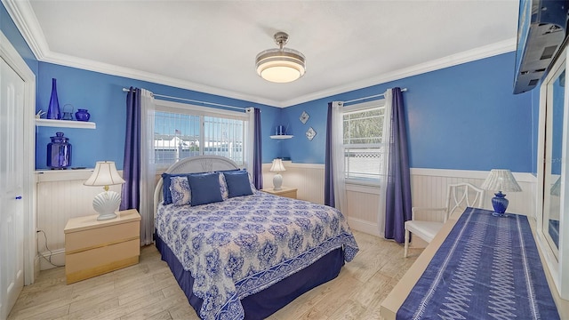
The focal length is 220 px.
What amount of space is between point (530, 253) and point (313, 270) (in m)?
1.57

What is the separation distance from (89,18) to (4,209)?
67.8 inches

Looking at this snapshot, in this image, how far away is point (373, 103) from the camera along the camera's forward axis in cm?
352

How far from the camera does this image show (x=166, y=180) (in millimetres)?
3025

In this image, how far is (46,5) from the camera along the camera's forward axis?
5.94ft

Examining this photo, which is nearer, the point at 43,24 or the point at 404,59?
the point at 43,24

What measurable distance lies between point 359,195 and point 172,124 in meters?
3.34

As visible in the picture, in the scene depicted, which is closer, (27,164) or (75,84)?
(27,164)

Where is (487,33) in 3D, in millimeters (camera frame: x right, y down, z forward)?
(2030, -1266, 2197)

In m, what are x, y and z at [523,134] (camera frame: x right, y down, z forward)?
(2.54, -0.27, 2.34)

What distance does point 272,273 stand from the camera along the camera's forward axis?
6.01 ft

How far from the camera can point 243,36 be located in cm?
226

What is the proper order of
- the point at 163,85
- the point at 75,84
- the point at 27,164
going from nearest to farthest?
the point at 27,164 → the point at 75,84 → the point at 163,85

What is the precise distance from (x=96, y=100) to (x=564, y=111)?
4102 mm

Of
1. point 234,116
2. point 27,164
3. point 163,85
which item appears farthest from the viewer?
point 234,116

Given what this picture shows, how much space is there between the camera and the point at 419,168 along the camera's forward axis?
3.09 metres

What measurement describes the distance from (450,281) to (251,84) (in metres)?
3.60

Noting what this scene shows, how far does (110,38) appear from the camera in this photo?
2.30m

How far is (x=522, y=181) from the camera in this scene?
236cm

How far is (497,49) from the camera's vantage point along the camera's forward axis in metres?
2.41

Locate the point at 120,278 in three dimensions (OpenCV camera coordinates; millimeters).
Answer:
(-1754, 1269, 2352)

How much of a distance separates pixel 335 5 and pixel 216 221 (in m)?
2.19

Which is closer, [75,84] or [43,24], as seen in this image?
[43,24]
